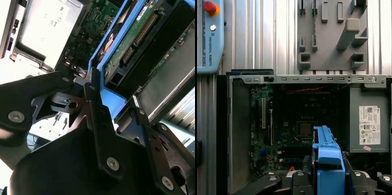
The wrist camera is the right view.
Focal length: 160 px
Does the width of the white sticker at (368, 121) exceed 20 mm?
Yes

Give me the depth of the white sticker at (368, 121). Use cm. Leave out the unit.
32.2

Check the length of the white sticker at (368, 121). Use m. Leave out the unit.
0.077

